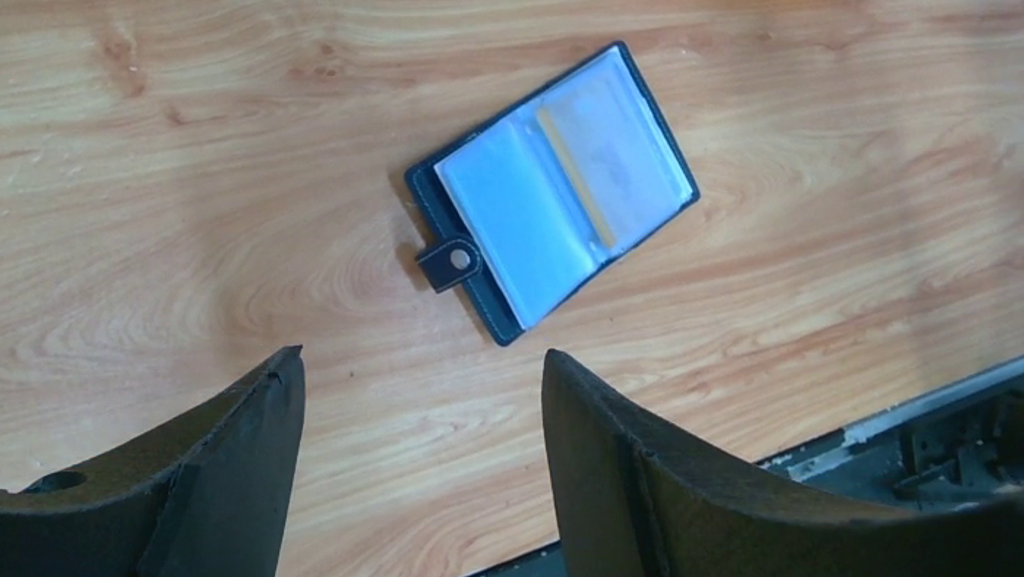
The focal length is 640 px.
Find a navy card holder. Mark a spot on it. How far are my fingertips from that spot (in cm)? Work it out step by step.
Where the fingertips would meet: pixel (422, 360), depth: about 14.9 cm
Navy card holder: pixel (561, 183), depth: about 33.4 cm
Forward = object depth - fingertip depth = 33.4 - 14.9 = 18.5 cm
Right of the fingertips: about 7.1 cm
Down from the fingertips: about -7.1 cm
Straight-line distance = sqrt(forward^2 + right^2 + down^2) = sqrt(18.5^2 + 7.1^2 + (-7.1)^2) = 21.0 cm
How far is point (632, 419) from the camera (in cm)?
10.1
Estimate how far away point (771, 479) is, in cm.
8.0
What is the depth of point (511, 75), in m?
0.34
